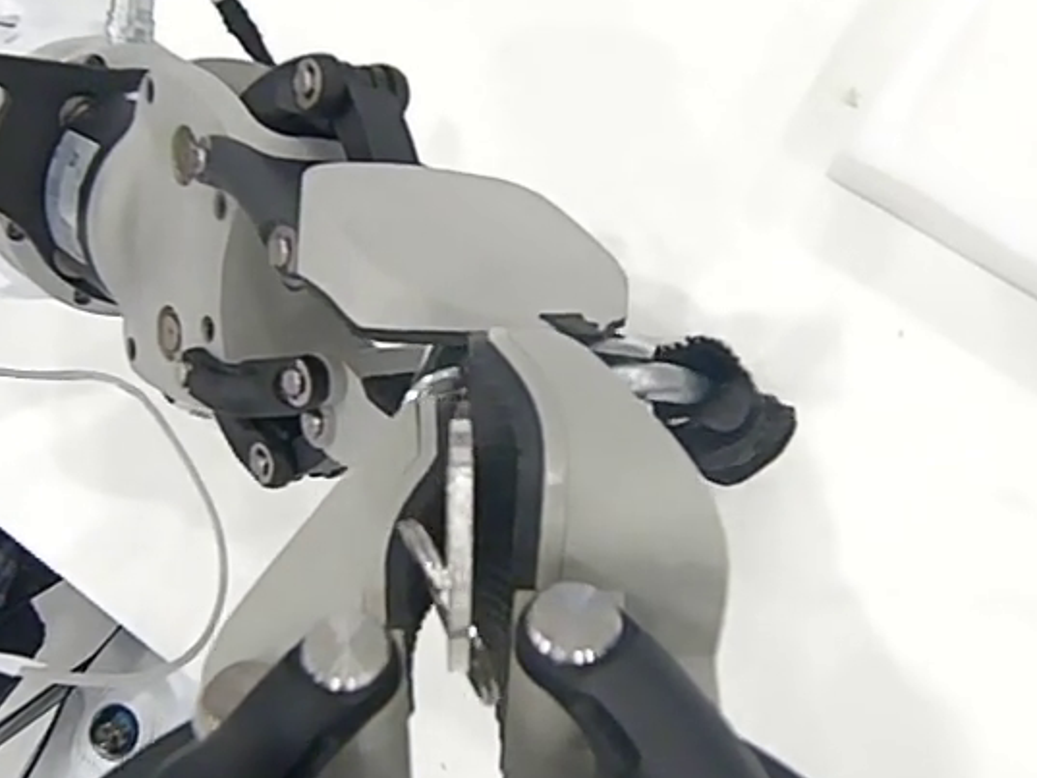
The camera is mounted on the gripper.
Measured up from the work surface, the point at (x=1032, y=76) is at 0.031 m.
